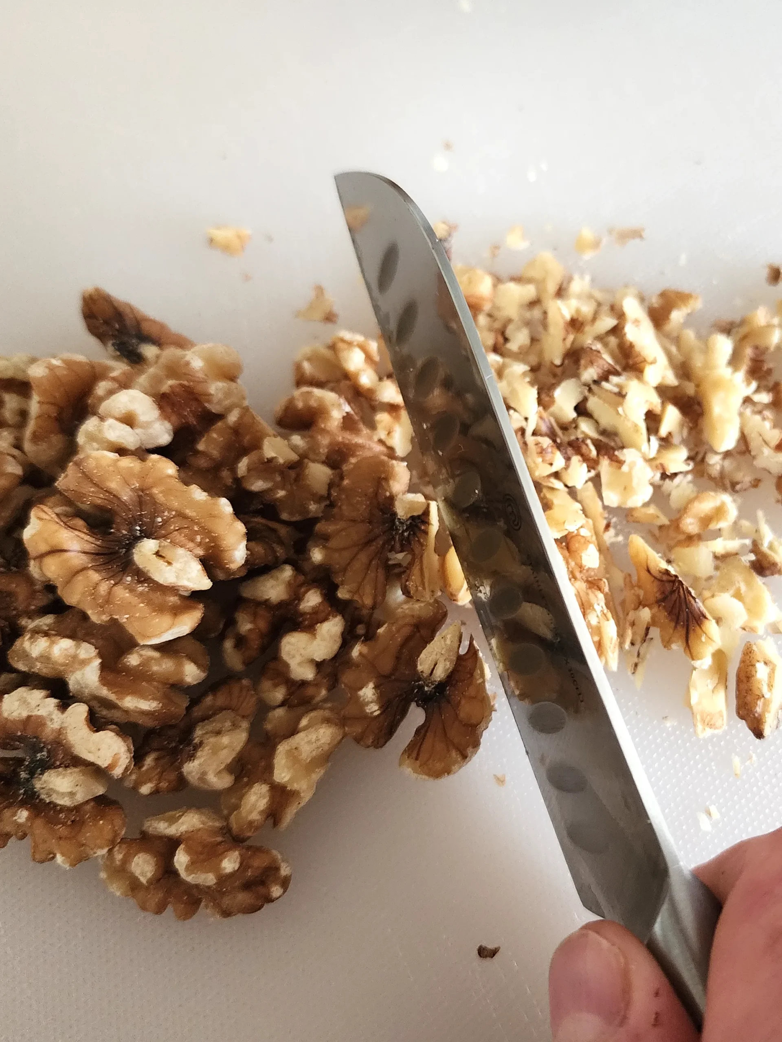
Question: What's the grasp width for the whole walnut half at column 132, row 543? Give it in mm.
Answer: 25

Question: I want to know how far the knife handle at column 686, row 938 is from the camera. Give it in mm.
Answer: 146

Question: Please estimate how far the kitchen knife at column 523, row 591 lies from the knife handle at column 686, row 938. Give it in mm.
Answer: 53

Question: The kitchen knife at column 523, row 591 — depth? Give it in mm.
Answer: 170

